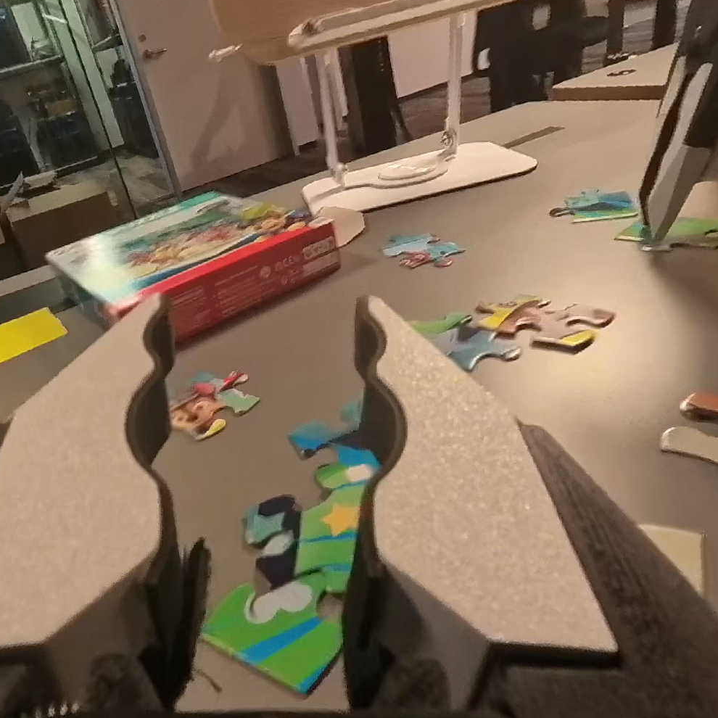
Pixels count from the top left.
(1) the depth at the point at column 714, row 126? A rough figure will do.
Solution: Approx. 35 cm
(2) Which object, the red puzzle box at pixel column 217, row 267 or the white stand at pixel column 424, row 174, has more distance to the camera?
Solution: The white stand
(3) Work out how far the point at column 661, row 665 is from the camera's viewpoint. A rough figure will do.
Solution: Approx. 7 cm
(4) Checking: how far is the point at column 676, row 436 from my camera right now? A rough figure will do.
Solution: Approx. 25 cm
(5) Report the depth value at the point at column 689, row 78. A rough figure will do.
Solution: Approx. 38 cm
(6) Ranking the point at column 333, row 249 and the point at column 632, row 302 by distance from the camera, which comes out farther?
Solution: The point at column 333, row 249
